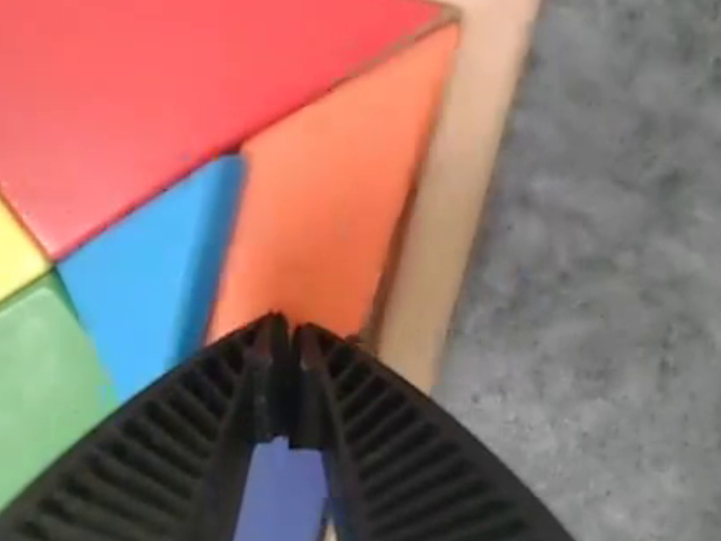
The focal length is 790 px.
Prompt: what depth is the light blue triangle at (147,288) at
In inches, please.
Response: 4.7 in

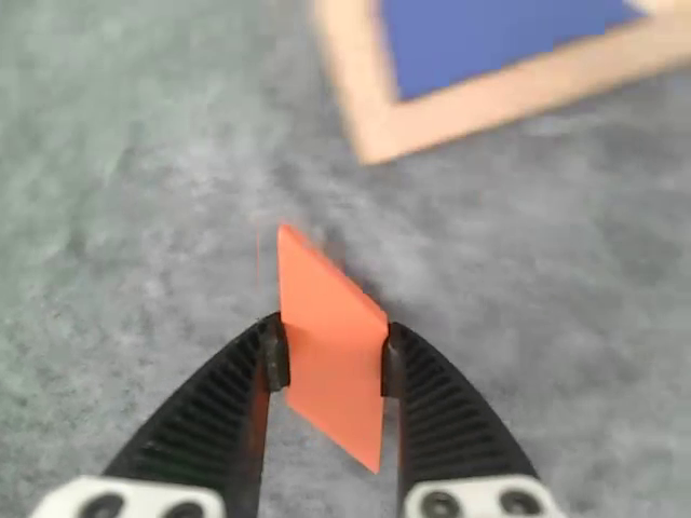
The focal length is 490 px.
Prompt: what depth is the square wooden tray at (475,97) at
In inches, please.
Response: 3.9 in

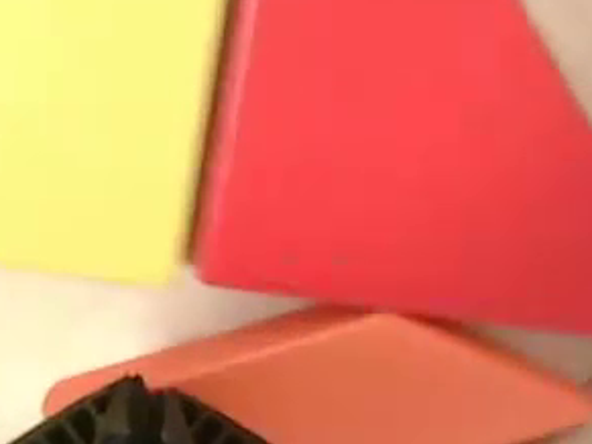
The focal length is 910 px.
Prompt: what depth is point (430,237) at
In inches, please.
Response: 4.6 in

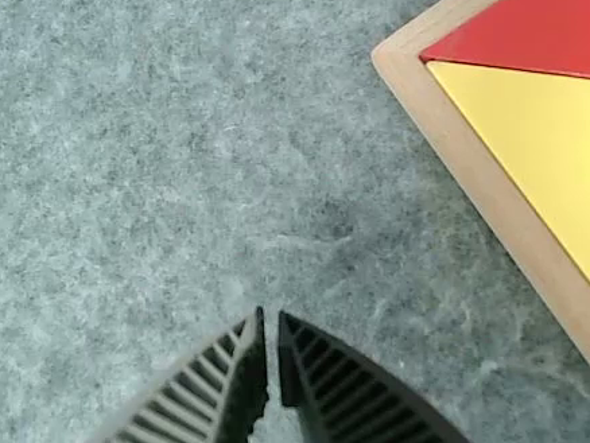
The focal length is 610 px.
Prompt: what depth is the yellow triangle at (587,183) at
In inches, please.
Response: 6.0 in

